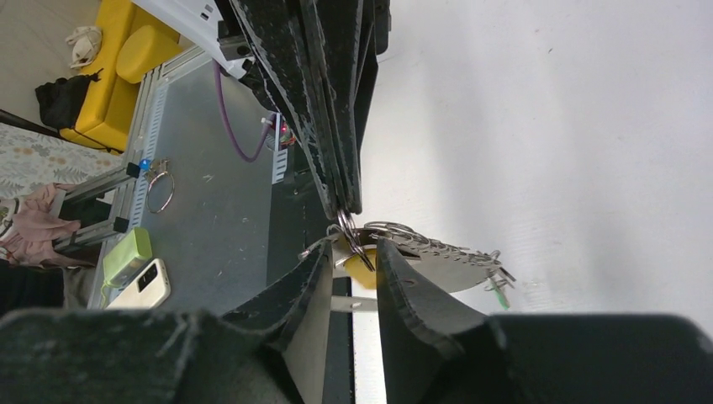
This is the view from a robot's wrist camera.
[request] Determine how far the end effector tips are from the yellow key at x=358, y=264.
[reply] ~2.8 centimetres.
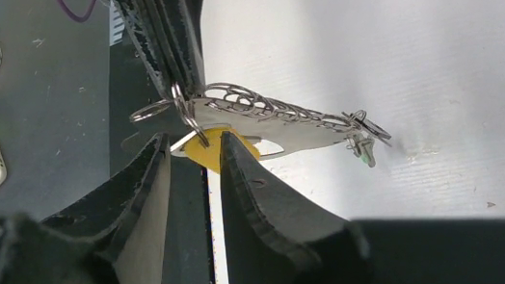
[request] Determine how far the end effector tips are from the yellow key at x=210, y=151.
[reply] ~2.8 centimetres.
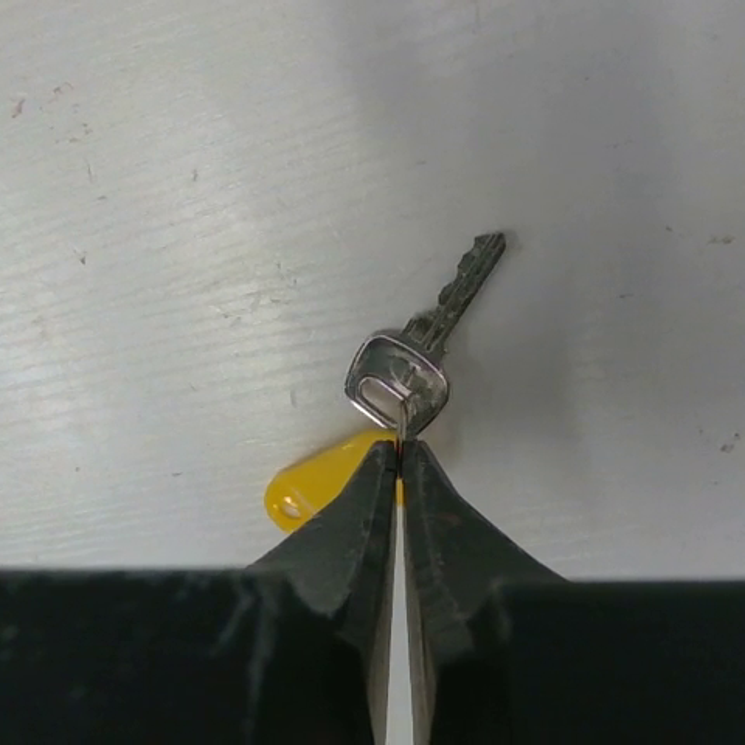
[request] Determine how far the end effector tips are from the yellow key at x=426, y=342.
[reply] ~2.8 centimetres.
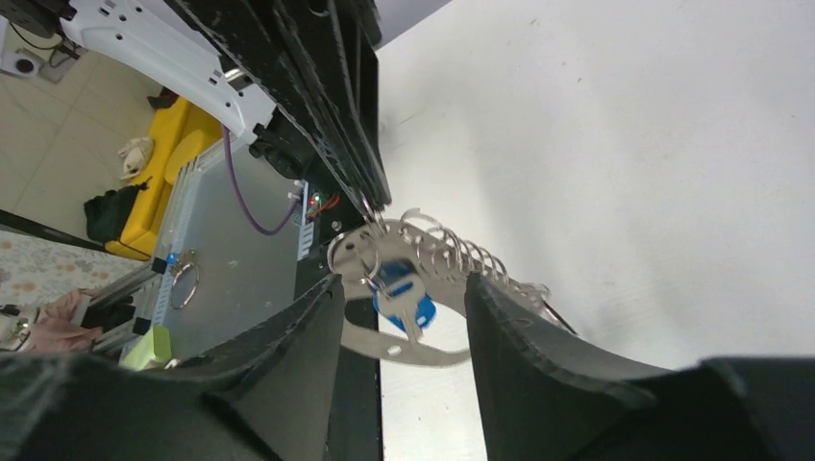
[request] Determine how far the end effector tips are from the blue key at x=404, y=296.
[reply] ~3.9 centimetres.
